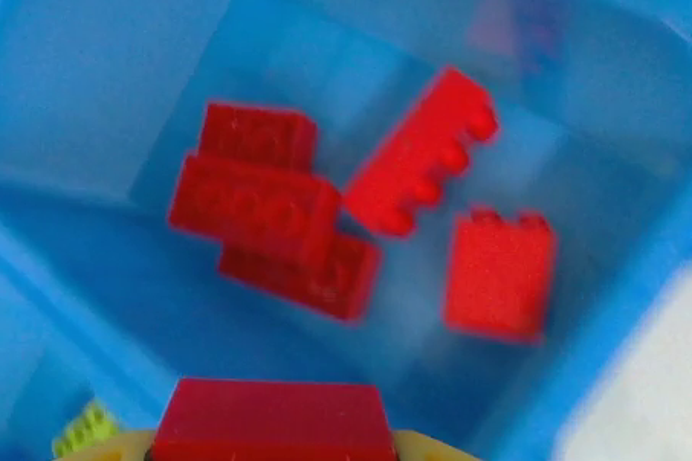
If you swept your eyes up from the bottom edge of the picture, which of the small red square plastic brick located at (501, 264) or the red lego brick located at (399, 182) would you come to first?
Answer:
the small red square plastic brick
If you crop this photo a little at a time from the top edge, which of the red lego brick located at (399, 182) or the small red square plastic brick located at (501, 264) gets cut off first?
Answer:
the red lego brick
To slip past the small red square plastic brick located at (501, 264) without contact, should the gripper travel along the right or left part of the frame?
Answer:
left
